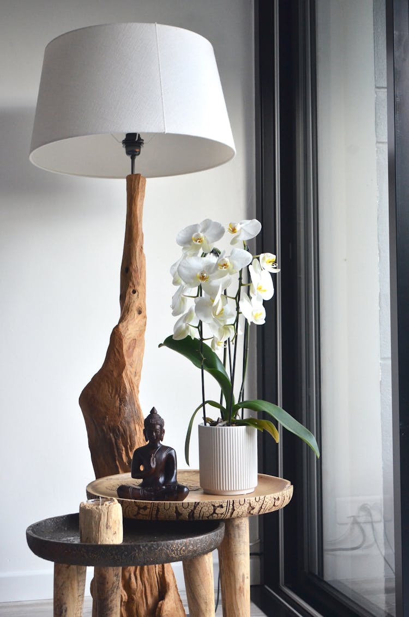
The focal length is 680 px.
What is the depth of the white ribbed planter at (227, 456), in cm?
121.4
